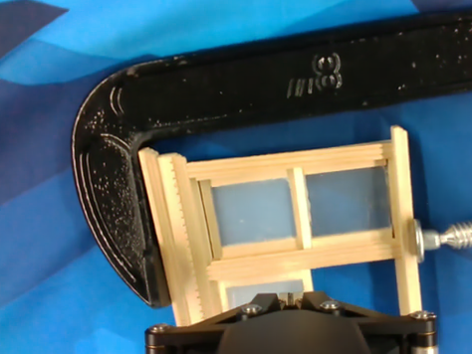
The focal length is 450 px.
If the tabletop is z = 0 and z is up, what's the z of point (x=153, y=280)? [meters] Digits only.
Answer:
0.033
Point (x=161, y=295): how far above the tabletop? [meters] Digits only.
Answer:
0.032
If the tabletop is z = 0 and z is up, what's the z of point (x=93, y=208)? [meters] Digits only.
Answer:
0.018
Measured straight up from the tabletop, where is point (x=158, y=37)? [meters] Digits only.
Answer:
0.000
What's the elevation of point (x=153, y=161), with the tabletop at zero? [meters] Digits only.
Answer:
0.022
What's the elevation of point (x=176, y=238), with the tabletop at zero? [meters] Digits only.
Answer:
0.022
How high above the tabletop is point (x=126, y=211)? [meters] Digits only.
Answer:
0.019
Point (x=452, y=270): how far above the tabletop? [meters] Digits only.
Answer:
0.000
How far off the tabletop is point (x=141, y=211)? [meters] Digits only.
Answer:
0.024
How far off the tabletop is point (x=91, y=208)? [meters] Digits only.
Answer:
0.019
